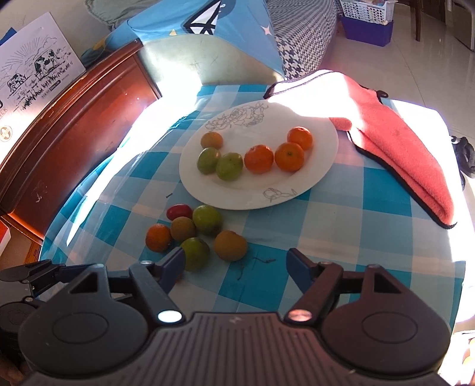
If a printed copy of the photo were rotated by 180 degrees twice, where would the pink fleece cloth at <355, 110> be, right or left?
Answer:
right
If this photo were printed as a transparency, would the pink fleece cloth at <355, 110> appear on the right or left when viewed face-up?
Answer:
right
